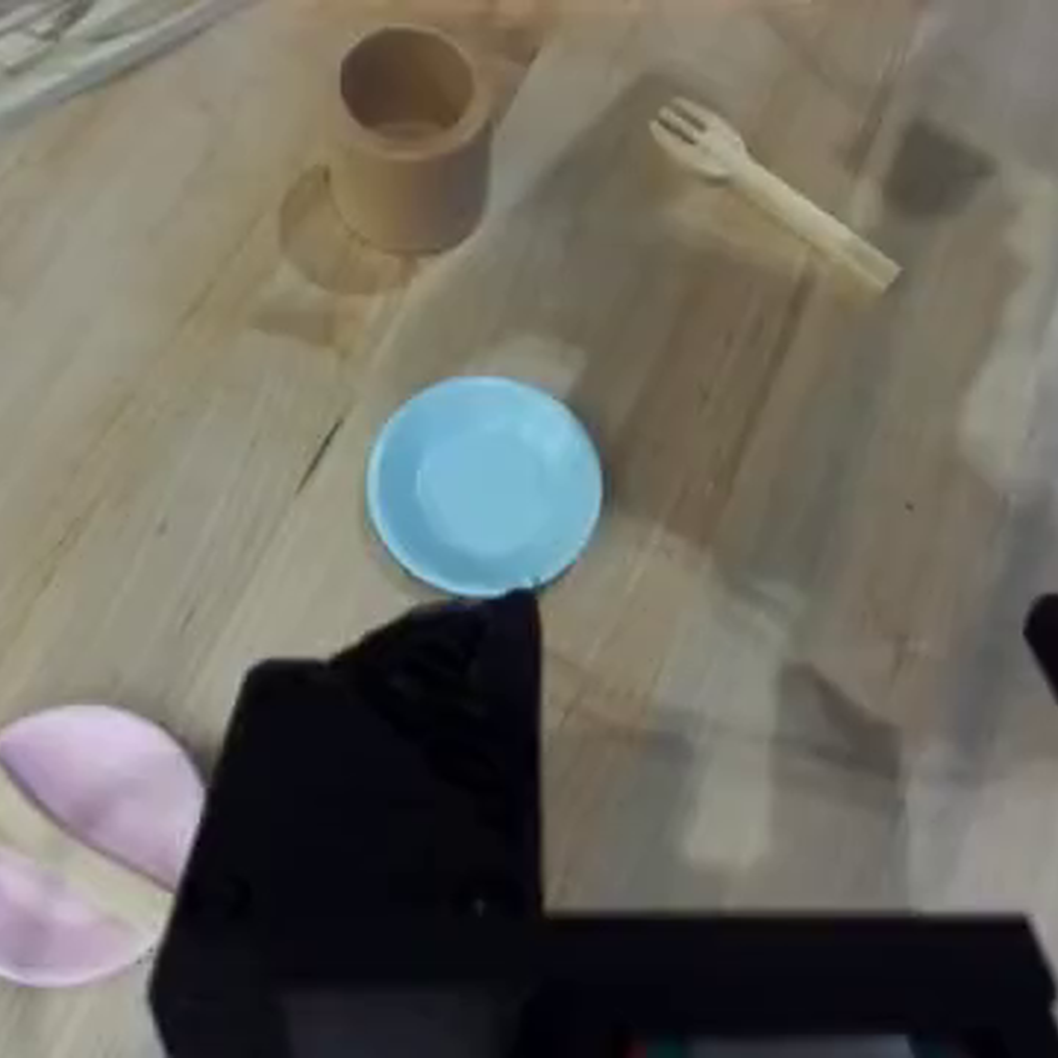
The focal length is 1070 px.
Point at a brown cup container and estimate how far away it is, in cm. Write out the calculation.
Pixel: (412, 92)
Opposite edges: (337, 135), (487, 143)
Apparent size = sqrt((487 - 337)**2 + (143 - 135)**2) = 150 px
Real size ~ 4.9 cm
Distance = focal length * real size / apparent size = 1070 * 4.9 / 150 = 35.0 cm
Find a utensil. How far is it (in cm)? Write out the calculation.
Pixel: (700, 136)
Opposite edges: (660, 113), (897, 271)
Apparent size = sqrt((897 - 660)**2 + (271 - 113)**2) = 285 px
Real size ~ 11.2 cm
Distance = focal length * real size / apparent size = 1070 * 11.2 / 285 = 42.0 cm
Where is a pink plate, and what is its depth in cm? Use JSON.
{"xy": [92, 759], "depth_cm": 32.3}
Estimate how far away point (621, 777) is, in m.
0.347
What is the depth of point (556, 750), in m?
0.347
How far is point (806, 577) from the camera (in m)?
0.375
